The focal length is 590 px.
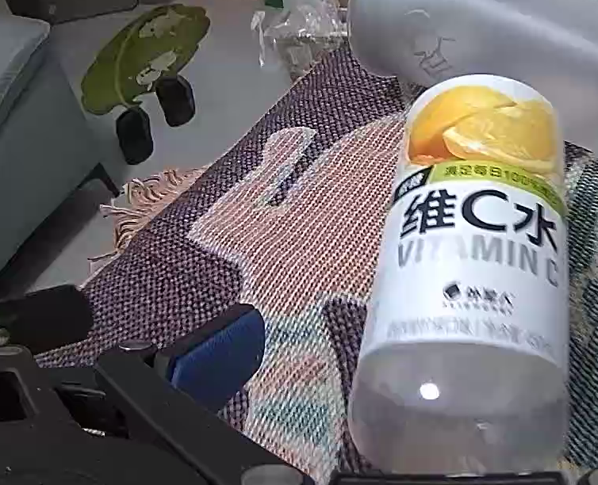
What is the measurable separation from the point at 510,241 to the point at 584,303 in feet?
0.202

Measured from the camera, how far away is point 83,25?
2.787 m

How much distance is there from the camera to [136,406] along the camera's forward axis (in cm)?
7.9

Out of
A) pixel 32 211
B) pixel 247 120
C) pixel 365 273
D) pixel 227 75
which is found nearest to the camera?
pixel 365 273

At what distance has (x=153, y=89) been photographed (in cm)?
200.6

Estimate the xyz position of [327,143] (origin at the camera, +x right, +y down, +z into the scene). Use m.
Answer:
(0.014, -0.051, 0.302)

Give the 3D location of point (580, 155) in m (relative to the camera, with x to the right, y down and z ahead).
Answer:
(0.125, -0.038, 0.240)

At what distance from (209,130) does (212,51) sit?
0.488 meters

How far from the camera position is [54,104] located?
1.385m

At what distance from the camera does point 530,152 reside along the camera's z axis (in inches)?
6.84

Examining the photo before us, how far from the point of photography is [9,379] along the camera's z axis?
88 millimetres

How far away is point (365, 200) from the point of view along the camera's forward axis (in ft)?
0.864

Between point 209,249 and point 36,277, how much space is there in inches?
56.14

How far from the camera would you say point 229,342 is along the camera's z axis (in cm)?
12.4

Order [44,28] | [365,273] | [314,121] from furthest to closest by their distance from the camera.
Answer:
[44,28] > [314,121] > [365,273]

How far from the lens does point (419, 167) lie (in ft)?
0.595

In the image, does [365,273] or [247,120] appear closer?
[365,273]

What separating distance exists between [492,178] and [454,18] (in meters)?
0.110

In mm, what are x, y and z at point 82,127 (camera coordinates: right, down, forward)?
(-587, -281, 1487)

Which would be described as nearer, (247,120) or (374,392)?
(374,392)

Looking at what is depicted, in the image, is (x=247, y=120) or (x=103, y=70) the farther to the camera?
(x=103, y=70)

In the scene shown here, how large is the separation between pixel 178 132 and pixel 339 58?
1490 millimetres

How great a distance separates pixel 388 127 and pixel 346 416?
6.16 inches
